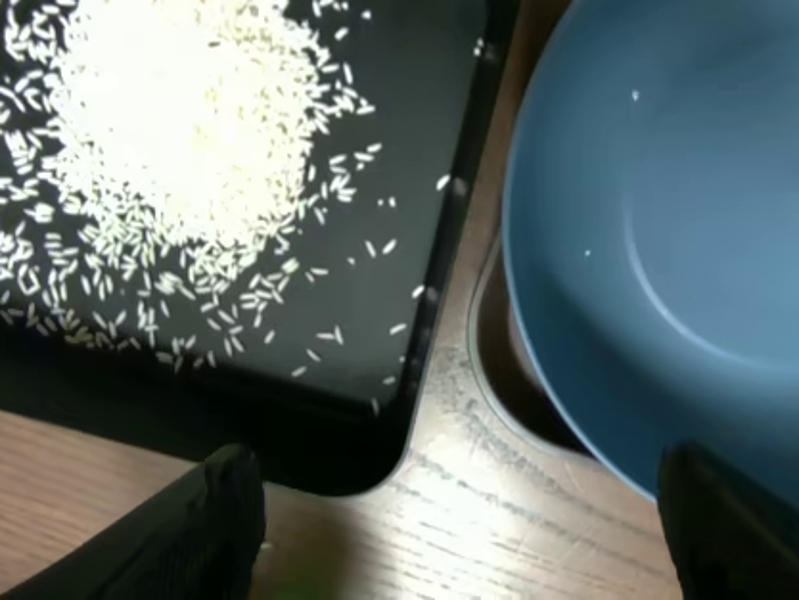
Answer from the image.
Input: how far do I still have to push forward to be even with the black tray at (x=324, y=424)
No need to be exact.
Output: 11 centimeters.
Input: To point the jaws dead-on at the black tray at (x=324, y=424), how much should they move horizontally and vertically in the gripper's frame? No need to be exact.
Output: 5 centimeters left, then 9 centimeters down.
